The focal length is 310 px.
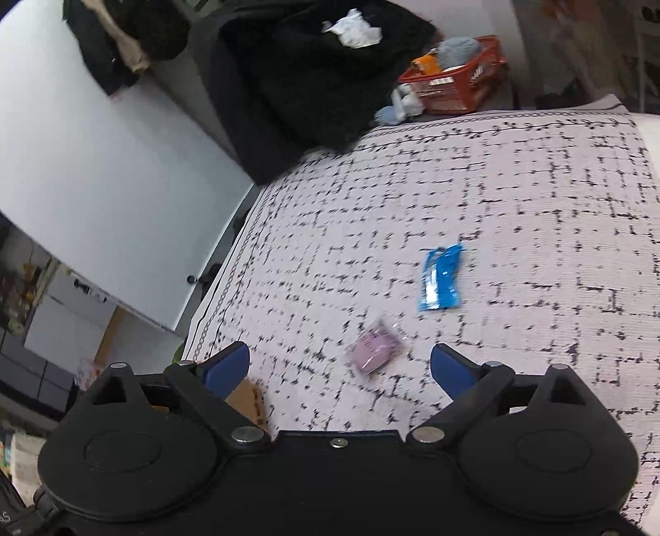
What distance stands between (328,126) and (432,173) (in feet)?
0.673

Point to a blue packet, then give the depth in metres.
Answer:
(440, 277), 0.276 metres

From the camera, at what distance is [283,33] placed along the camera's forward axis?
1.357 feet

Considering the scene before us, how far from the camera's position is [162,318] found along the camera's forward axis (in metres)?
1.265

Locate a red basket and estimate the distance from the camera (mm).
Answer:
(453, 84), 376 mm

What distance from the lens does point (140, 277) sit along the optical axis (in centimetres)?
117.0

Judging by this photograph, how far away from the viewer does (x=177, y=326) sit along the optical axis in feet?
4.309

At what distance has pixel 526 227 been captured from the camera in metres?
0.259

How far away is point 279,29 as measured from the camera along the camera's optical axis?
413 mm

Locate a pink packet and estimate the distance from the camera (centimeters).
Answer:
(375, 346), 27.8 centimeters

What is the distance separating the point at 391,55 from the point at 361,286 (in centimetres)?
46.3

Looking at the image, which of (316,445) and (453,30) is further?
(453,30)

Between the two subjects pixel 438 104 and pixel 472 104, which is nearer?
pixel 472 104

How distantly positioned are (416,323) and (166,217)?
1.334m

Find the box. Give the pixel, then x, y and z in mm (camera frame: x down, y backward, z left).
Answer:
[247,398], at (142, -317, 104)

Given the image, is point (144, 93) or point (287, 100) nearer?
point (287, 100)

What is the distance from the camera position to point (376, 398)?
27.0cm

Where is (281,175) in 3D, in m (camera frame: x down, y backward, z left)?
(-0.189, -0.577, 0.112)

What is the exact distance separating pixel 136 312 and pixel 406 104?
4.549 feet

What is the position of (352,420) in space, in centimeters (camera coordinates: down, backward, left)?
(14.2, -27.1, -1.3)

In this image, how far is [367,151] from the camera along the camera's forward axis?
0.462m
